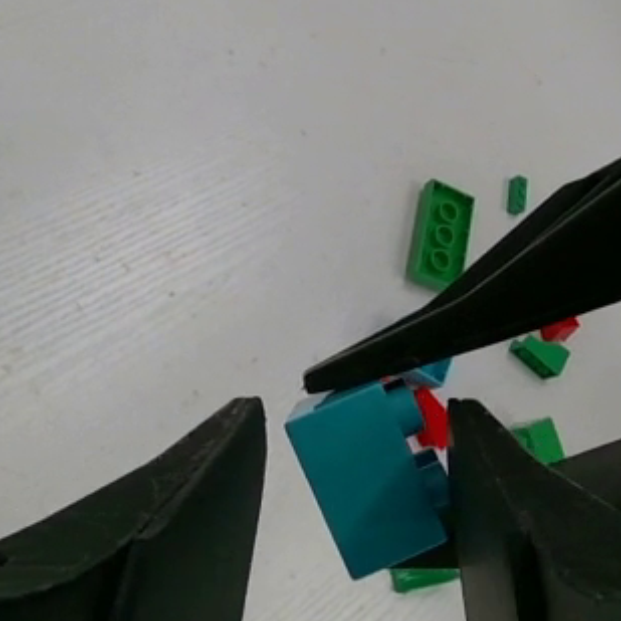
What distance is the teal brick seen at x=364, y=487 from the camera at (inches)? 5.6 in
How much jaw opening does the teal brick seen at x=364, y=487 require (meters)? 0.020 m
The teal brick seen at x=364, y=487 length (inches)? 1.3 in
